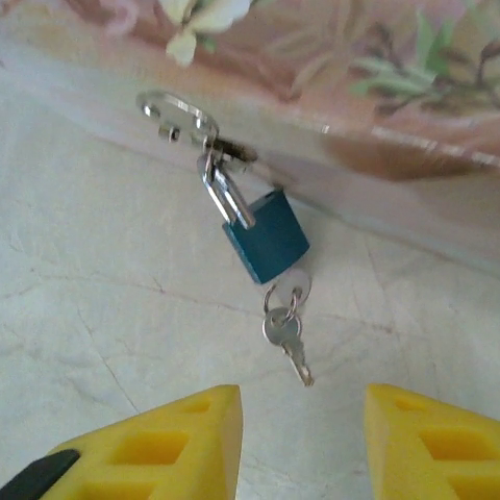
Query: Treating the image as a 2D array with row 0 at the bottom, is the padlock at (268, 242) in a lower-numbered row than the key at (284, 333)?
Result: no
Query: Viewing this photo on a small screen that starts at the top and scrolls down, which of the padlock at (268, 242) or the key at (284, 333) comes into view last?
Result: the key
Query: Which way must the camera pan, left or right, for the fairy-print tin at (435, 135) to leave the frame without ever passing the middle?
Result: left
